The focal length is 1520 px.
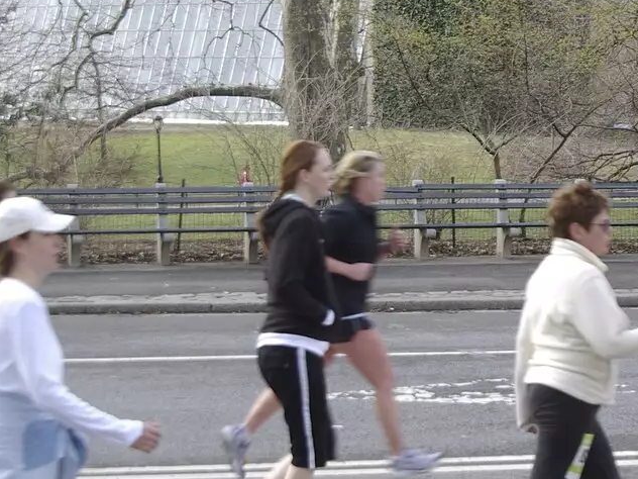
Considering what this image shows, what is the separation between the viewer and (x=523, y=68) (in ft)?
81.9

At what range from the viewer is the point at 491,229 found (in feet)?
70.7

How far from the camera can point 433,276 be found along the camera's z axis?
18817mm

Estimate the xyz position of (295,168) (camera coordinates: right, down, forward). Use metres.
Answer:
(-0.11, -0.33, 7.03)

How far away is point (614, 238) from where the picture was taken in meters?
22.6

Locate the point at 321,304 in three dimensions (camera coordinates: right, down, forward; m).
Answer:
(0.01, 0.29, 6.81)

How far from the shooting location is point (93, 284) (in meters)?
18.4

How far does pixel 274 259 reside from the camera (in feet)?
22.7

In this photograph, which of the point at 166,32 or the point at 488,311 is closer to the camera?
the point at 488,311

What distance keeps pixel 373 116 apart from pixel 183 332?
35.9 feet

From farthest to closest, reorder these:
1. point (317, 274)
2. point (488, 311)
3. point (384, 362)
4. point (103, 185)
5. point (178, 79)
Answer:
point (178, 79) → point (103, 185) → point (488, 311) → point (384, 362) → point (317, 274)

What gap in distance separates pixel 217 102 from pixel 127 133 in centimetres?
164

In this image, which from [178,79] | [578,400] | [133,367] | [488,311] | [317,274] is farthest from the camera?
[178,79]

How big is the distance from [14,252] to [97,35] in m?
19.9

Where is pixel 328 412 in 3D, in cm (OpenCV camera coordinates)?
(4, 77, 679)

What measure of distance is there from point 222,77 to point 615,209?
8.46 metres

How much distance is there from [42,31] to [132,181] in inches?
119

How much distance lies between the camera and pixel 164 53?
29434 millimetres

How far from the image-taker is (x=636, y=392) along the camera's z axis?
10.9m

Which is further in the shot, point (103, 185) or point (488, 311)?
point (103, 185)

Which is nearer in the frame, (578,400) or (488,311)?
(578,400)

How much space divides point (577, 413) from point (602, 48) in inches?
739

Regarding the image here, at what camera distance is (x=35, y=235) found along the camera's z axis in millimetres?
4931
